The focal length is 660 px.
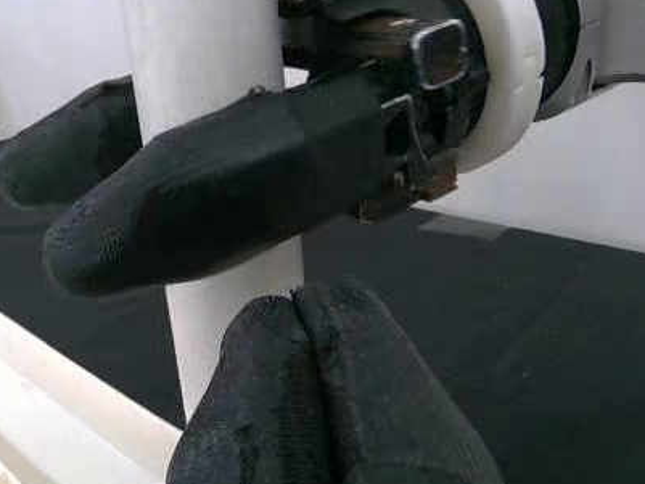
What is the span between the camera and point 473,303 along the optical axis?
0.41m

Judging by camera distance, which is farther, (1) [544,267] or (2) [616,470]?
(1) [544,267]

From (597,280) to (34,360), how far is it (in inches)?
13.47

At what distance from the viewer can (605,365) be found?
34.8 cm

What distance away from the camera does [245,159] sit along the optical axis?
106 mm

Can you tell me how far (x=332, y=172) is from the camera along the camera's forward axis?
0.12m

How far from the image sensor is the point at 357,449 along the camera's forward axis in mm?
62

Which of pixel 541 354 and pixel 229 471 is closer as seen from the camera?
pixel 229 471

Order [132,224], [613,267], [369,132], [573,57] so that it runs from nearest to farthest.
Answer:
[132,224] → [369,132] → [573,57] → [613,267]

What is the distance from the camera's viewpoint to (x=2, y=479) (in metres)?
0.21

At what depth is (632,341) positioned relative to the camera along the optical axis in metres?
0.37

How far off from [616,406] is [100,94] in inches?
10.89

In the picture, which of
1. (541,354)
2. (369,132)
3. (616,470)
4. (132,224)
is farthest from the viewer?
(541,354)

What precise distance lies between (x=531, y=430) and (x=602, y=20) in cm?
18.4

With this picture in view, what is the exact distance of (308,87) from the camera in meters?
0.12

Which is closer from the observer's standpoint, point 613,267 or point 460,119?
point 460,119

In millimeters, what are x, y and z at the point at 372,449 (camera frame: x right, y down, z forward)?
(5, 20, 62)

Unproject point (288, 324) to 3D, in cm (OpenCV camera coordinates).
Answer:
(-0.4, 1.1, 8.2)

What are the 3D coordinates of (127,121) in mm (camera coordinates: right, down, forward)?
(-46, -29, 153)

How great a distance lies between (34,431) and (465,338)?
230 mm

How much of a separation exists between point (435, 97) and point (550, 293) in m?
0.31

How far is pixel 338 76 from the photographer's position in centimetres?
12.7

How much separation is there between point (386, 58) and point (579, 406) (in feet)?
0.80
